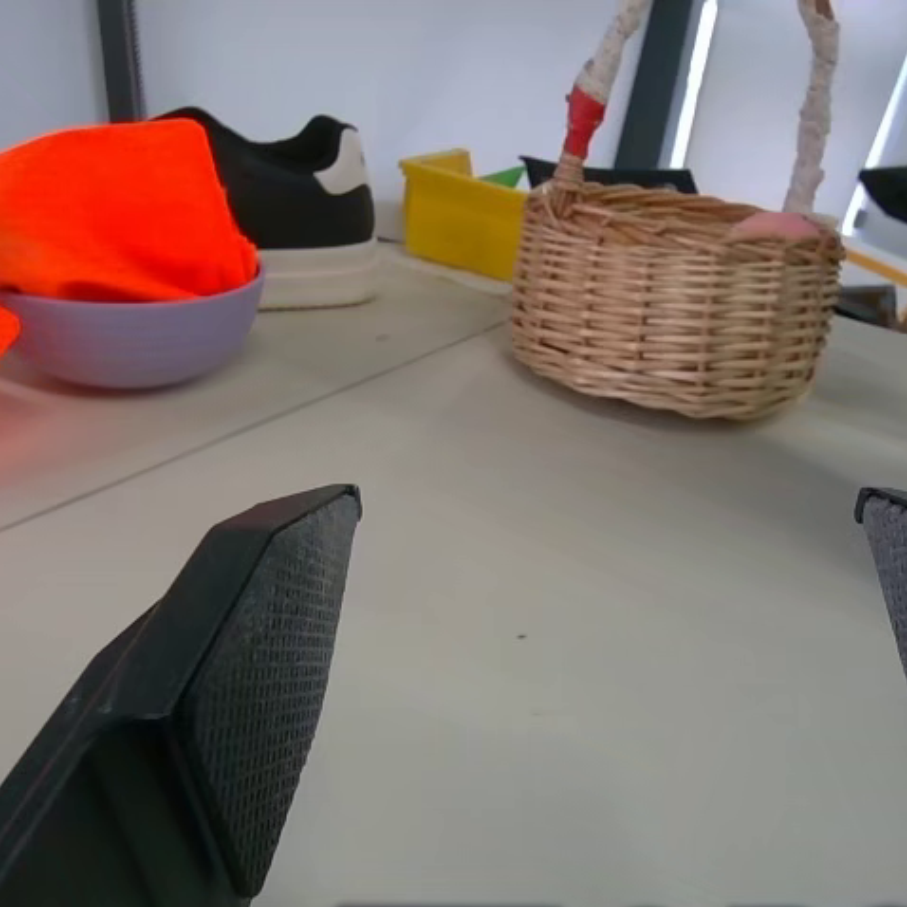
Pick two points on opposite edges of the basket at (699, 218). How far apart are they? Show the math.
Physical span: about 16.4 cm
Endpoints: (552, 181), (843, 254)
Apparent span = sqrt((843 - 552)^2 + (254 - 181)^2) = 300 px
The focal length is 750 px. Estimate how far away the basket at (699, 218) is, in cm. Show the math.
Depth = focal length * physical span / apparent span = 750 * 16.4 / 300 = 41.0 cm
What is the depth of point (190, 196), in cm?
34.5
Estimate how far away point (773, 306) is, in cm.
39.2
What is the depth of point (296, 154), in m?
0.504
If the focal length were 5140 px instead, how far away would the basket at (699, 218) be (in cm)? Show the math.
Depth = focal length * physical span / apparent span = 5140 * 16.4 / 300 = 281.0 cm
